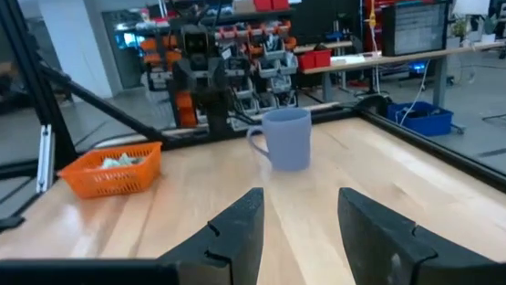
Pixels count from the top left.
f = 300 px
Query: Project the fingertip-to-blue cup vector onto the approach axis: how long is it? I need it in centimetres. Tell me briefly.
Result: 37.6 cm in the pointing direction.
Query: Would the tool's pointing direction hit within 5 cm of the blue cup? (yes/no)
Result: No.
